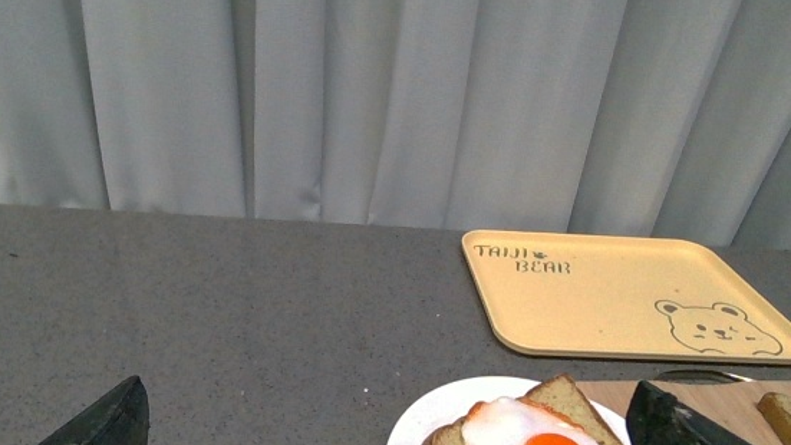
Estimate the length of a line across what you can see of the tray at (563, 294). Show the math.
Real size ~ 32.5 cm
Opposite edges: (479, 291), (770, 304)
Apparent size = sqrt((770 - 479)**2 + (304 - 291)**2) = 291 px
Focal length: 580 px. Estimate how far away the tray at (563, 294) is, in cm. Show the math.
Distance from the camera = focal length * real size / apparent size = 580 * 32.5 / 291 = 64.8 cm
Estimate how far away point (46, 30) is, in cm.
61.7
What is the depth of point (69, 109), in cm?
67.4
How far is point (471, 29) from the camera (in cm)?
59.5
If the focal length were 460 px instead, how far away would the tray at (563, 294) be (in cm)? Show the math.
Distance from the camera = focal length * real size / apparent size = 460 * 32.5 / 291 = 51.4 cm
